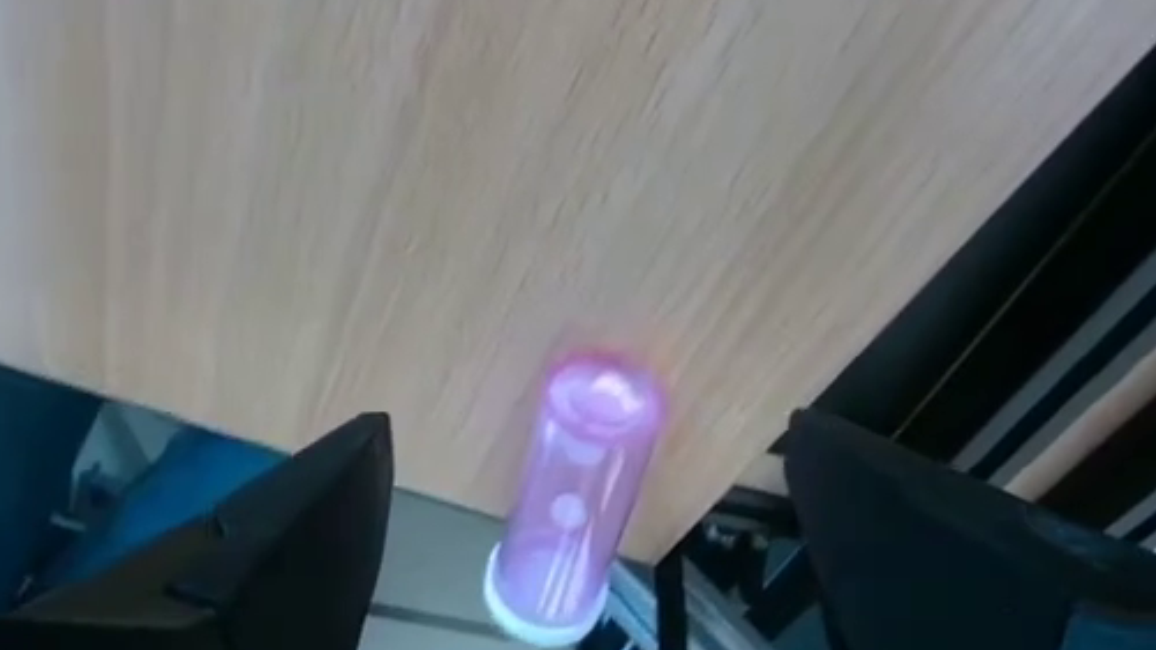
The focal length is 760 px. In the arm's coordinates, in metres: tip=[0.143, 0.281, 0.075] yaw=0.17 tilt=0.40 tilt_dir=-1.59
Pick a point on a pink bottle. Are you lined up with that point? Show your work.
Pink bottle: at (599, 419)
Spot straight below the gripper: (613, 303)
Offset right in the picture: about -0.001 m
Offset up in the picture: about -0.020 m
Picture right, in the arm's axes = (cos(yaw), sin(yaw)) = (cos(0.17), sin(0.17)) = (0.986, 0.169)
Picture up, in the arm's axes = (-sin(yaw), cos(yaw)) = (-0.169, 0.986)
Move = offset right * picture right + offset up * picture up = -0.001 * (0.986, 0.169) + (-0.020) * (-0.169, 0.986) = (0.002, -0.020) m
Target = tip + move = (0.143, 0.281) + (0.002, -0.020) = (0.145, 0.261) m
Distance to move = sqrt(0.002^2 + (-0.020)^2) = 0.02010 m
Lined up (within 0.02 m)? 0.02010 >= 0.02, so no
